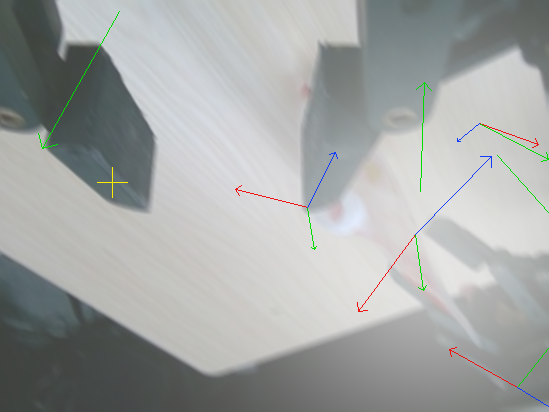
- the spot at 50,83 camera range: 0.069 meters.
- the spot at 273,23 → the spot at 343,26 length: 0.056 meters.
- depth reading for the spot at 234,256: 0.467 meters.
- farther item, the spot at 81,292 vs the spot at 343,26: The spot at 81,292.
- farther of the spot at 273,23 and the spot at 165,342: The spot at 165,342.
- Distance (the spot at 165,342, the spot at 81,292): 0.162 meters.
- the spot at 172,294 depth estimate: 0.516 meters.
